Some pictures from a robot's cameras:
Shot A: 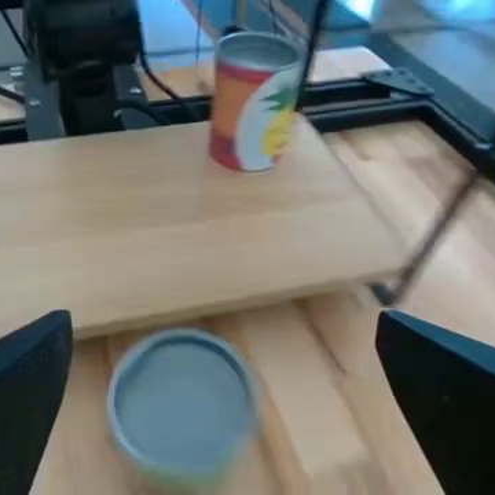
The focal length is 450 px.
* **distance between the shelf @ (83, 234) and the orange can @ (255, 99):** 14.9 centimetres
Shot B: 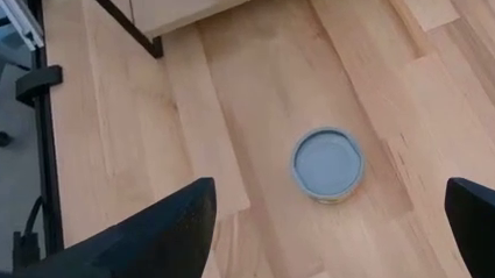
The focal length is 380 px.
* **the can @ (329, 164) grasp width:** 6.1 centimetres
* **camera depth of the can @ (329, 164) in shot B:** 33.5 centimetres
